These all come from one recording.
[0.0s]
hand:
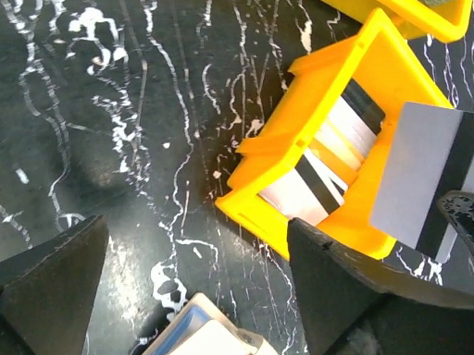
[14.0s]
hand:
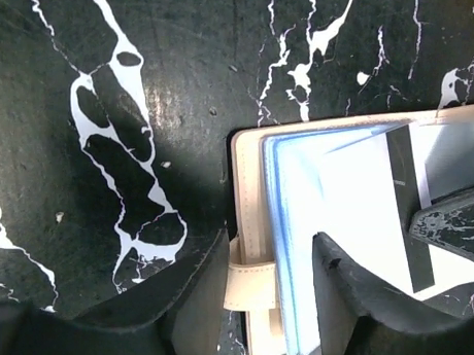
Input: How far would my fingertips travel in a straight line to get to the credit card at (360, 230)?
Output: ~5 cm
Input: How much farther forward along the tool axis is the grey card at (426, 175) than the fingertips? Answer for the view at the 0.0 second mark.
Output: ~6 cm
